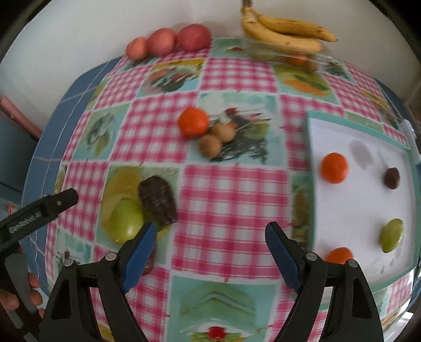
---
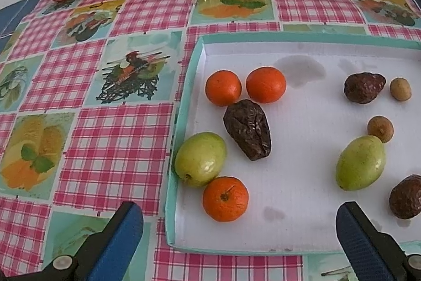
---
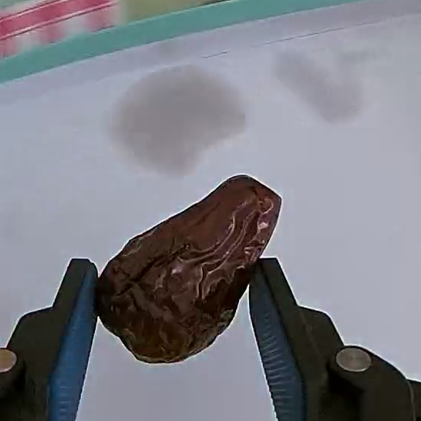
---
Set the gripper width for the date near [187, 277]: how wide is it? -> Approx. 2.8 cm
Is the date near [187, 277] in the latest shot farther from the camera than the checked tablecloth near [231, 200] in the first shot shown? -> No
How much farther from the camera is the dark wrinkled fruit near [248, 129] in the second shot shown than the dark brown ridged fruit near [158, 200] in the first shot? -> 8.3 cm
